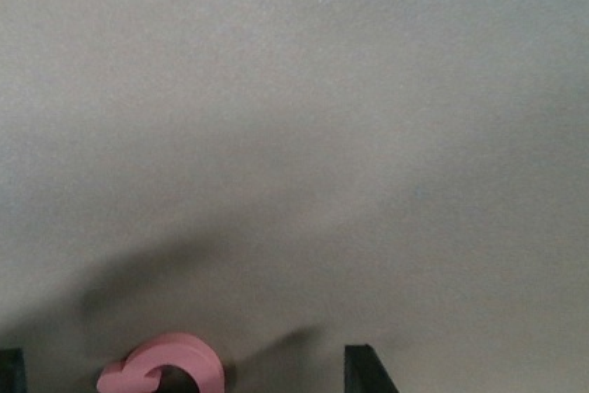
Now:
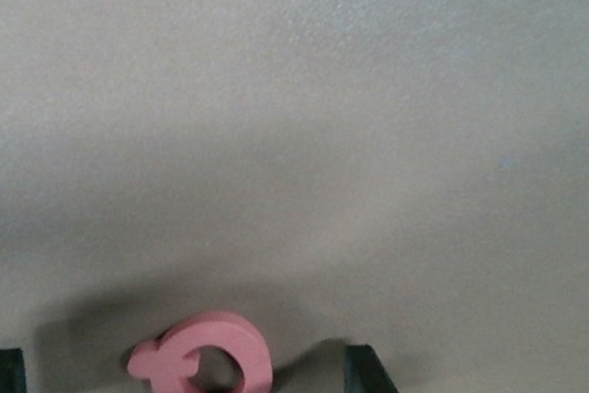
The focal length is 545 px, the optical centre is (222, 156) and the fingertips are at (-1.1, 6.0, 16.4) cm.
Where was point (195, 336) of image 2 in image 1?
[155, 357]
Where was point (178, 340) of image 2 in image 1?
[140, 360]
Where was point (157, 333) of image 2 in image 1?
[123, 355]
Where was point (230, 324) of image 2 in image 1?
[187, 346]
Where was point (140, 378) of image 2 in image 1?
out of view
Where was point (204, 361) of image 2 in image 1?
[164, 377]
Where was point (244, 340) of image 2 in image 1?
[200, 360]
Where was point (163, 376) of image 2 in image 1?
out of view
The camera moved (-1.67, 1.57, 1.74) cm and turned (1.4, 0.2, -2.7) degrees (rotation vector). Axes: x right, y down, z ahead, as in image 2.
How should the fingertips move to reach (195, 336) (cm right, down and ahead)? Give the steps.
Match in image 1: (155, 357)
Lens distortion: small
Without the rotation = (155, 357) rotated by (-1.4, -0.2, 2.7) degrees = (143, 369)
Shift in x = 143 − 195 = -52 px
Pixels from centre = 143 − 222 = -79 px
Depth = (focal length × move right − pixels from centre × move ahead) / shift = (545 × (-1.67) − (-79) × 1.74) / (-52) = (-910.15 − (-137.46)) / (-52) = -772.69 / (-52) = 14.9 cm
Right of the camera = (x − centre x) × depth / focal length = (195 − 222) × 14.9 / 545 = -0.7 cm
Down from the camera = (y − centre y) × depth / focal length = (336 − 156) × 14.9 / 545 = 4.9 cm
Offset = (right, down, depth) − fingertips = (-0.7, 4.9, 14.9) − (-1.1, 6.0, 16.4) = (0.4, -1.1, -1.5) cm
Is that point where the fingertips would close? maybe
